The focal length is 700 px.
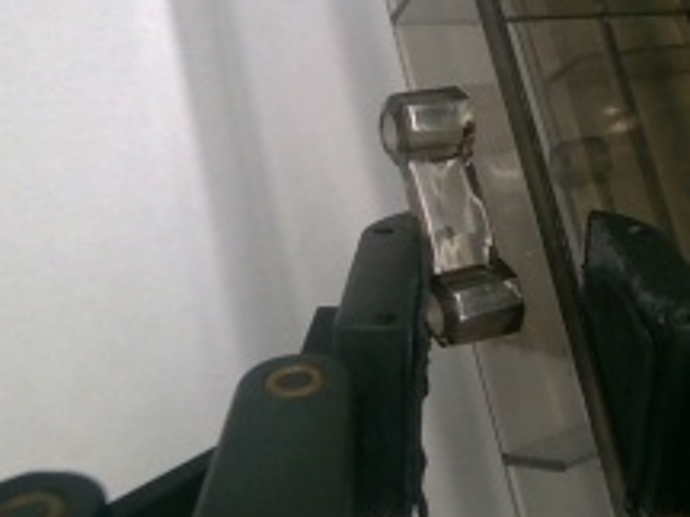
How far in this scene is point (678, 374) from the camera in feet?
0.212

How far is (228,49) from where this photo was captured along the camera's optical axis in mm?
154

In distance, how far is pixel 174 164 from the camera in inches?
5.79

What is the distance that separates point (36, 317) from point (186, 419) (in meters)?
0.033

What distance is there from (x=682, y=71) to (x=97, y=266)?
0.119 meters

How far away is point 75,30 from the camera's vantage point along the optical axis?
0.148 m

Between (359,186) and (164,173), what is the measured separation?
0.131 ft

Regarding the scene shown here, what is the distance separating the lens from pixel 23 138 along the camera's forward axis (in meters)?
0.143

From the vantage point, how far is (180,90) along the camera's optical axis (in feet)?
0.493

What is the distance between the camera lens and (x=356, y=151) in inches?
6.10

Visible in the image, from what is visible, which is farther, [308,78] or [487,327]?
[308,78]

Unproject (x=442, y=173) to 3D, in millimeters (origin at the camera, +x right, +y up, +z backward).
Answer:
(11, 10, -80)

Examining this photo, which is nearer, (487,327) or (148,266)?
(487,327)

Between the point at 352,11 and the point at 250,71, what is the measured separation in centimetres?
2.9

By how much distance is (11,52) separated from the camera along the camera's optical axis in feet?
0.477

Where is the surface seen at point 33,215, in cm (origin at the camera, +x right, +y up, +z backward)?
(-5.8, 0.8, -14.1)

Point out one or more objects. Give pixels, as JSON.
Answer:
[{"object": "clear handle", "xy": [452, 215]}]
